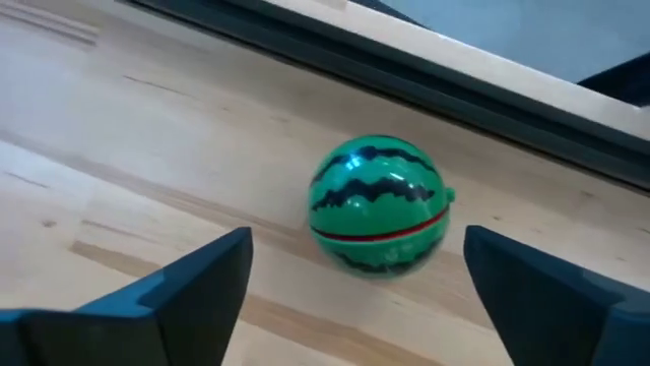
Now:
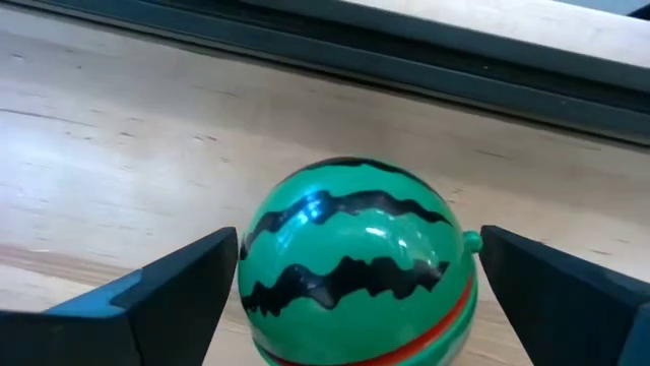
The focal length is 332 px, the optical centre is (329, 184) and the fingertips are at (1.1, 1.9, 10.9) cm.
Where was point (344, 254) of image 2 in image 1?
[382, 175]
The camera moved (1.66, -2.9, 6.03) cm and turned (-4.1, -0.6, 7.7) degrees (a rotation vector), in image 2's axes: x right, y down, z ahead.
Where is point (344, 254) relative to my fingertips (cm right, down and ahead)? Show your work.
Match in image 1: (382, 175)
Lens distortion: small
Corrected for the turn = (382, 175) rotated by (4.1, 0.6, -7.7) degrees = (383, 144)
Shift in y = 144 - 254 = -110 px
Pixels from centre = 144 - 184 = -40 px
Depth = (focal length × move down - pixels from centre × move ahead) / shift = (332 × (-2.9) - (-40) × 6.03) / (-110) = (-962.8 - (-241.2)) / (-110) = -721.6 / (-110) = 6.6 cm
Right of the camera = (x - centre x) × depth / focal length = (344 - 329) × 6.6 / 332 = 0.3 cm
Down from the camera = (y - centre y) × depth / focal length = (254 - 184) × 6.6 / 332 = 1.4 cm
From the fingertips = (right, down, depth) - fingertips = (0.3, 1.4, 6.6) - (1.1, 1.9, 10.9) = (-0.8, -0.5, -4.3) cm
Would the fingertips close on that exact spot? no
